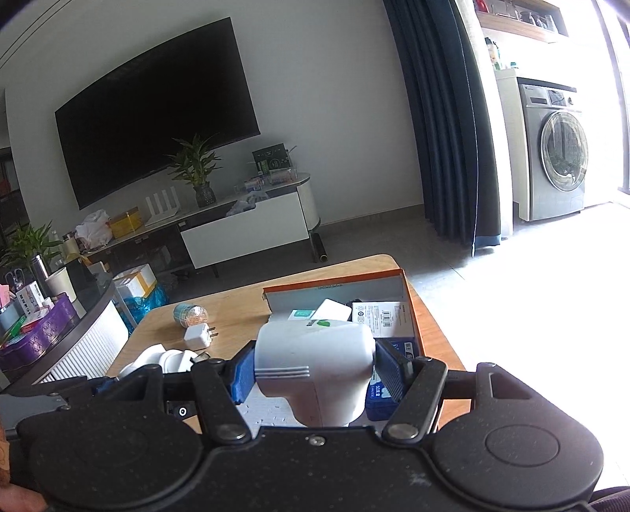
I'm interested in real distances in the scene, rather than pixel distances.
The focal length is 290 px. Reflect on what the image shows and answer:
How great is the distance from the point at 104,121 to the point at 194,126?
25.13 inches

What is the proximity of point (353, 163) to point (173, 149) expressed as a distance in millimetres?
1034

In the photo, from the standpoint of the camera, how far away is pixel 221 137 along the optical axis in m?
1.409

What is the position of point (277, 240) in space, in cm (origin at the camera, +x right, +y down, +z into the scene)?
(-18.5, -16.7, 132.4)

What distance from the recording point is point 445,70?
91.1 cm

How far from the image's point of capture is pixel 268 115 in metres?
1.425

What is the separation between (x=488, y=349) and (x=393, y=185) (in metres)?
1.186

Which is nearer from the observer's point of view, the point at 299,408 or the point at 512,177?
the point at 299,408

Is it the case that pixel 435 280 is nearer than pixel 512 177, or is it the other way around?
pixel 435 280

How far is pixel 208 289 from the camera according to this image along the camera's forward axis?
1.534 metres

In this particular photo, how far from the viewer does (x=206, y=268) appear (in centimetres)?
177.9

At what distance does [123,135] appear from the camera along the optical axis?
130.9 centimetres

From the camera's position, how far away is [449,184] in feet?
3.998

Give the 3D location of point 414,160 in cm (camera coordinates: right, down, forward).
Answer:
(56.8, -68.1, 156.8)

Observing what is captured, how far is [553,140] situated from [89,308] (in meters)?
2.085

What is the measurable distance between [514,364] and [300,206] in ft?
3.369

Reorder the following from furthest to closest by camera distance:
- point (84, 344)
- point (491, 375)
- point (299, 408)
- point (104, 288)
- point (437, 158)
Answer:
1. point (437, 158)
2. point (104, 288)
3. point (84, 344)
4. point (299, 408)
5. point (491, 375)

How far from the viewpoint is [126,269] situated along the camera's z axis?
138.7 centimetres

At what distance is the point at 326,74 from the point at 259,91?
378 mm

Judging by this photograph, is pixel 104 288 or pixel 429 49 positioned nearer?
pixel 104 288

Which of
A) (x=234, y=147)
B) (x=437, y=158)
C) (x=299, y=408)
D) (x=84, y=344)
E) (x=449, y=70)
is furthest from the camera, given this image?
(x=234, y=147)

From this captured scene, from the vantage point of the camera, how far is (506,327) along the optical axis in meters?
0.788

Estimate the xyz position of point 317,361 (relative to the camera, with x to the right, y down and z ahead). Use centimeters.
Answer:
(0.0, 3.4, 11.3)
